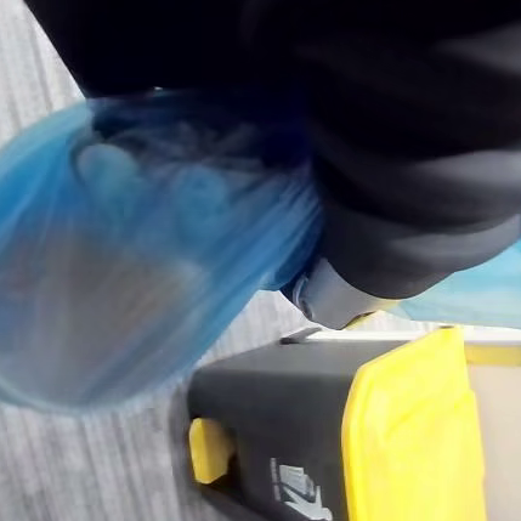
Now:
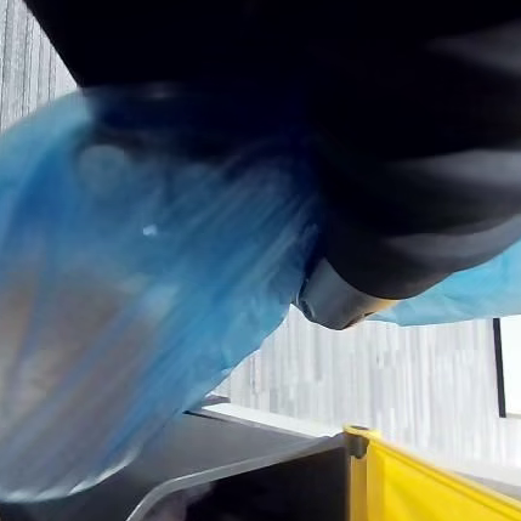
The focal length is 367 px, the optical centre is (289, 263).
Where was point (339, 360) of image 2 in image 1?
hidden
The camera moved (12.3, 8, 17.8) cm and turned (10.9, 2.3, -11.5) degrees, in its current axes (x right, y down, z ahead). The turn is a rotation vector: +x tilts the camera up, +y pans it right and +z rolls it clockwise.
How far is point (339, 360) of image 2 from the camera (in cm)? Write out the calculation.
Match in image 1: hidden, so can't triangulate
Depth: about 103.4 cm
